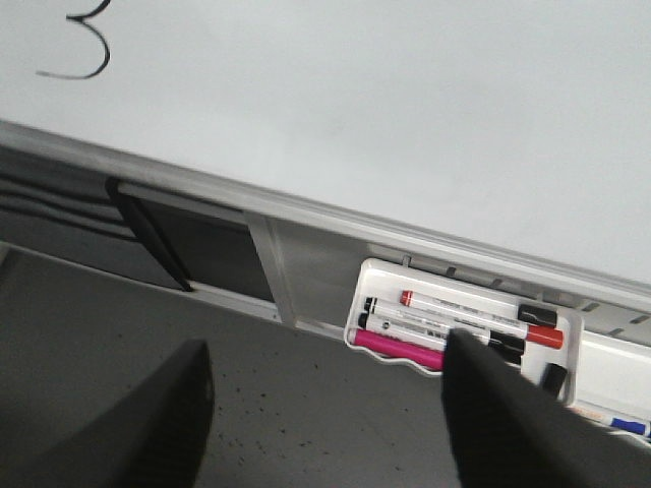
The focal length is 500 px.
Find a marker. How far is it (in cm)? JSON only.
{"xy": [545, 336], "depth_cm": 44.1}
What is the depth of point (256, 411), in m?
1.056
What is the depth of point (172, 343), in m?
1.129
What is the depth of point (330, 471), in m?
1.003
